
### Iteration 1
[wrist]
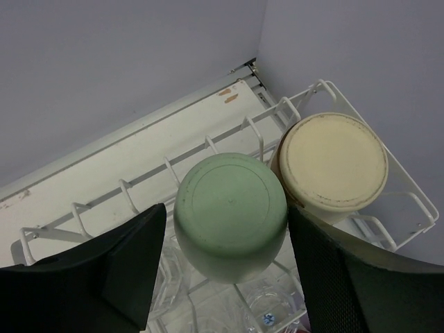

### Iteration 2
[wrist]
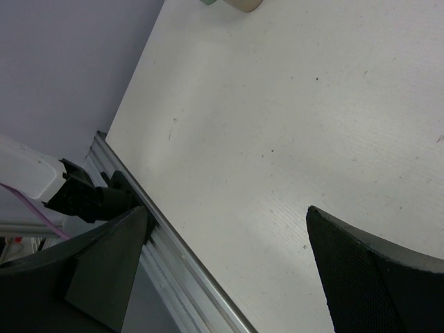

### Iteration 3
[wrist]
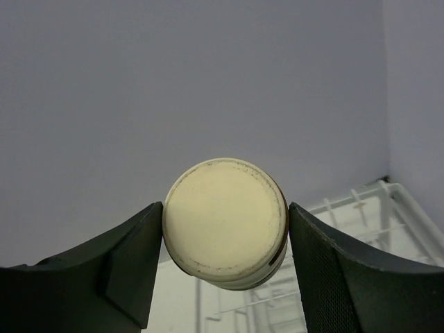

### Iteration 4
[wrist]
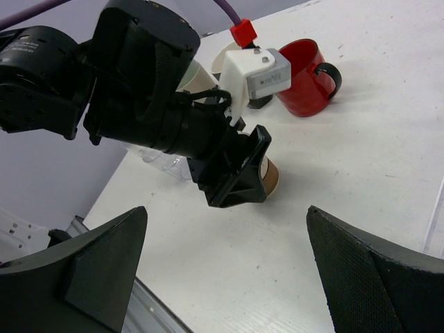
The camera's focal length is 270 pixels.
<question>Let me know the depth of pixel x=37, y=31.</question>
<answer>19.4 centimetres.</answer>
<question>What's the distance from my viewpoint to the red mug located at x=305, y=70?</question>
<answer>37.0 centimetres.</answer>
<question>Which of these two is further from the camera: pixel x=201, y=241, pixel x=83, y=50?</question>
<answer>Pixel x=201, y=241.</answer>
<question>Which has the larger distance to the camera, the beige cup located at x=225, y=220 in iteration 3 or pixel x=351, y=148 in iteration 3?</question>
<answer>Pixel x=351, y=148 in iteration 3.</answer>
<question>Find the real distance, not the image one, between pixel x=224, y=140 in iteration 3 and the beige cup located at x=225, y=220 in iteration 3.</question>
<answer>42.5 centimetres.</answer>
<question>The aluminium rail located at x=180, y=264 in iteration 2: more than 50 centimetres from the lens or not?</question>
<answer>No.</answer>
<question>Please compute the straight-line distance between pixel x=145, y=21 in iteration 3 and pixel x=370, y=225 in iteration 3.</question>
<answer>59.1 centimetres.</answer>
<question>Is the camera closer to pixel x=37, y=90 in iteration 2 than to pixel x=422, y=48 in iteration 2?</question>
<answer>No.</answer>
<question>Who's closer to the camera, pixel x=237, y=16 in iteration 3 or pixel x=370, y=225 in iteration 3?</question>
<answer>Pixel x=237, y=16 in iteration 3.</answer>
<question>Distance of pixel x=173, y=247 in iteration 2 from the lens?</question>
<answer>43.7 centimetres.</answer>
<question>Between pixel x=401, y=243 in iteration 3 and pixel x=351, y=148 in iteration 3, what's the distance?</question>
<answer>21.9 centimetres.</answer>
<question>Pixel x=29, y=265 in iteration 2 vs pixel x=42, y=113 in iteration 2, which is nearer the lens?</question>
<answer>Pixel x=29, y=265 in iteration 2.</answer>
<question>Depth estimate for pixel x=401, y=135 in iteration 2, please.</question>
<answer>25.2 centimetres.</answer>
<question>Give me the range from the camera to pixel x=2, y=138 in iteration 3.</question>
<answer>49.7 centimetres.</answer>
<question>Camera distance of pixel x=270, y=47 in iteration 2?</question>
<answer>38.4 centimetres.</answer>
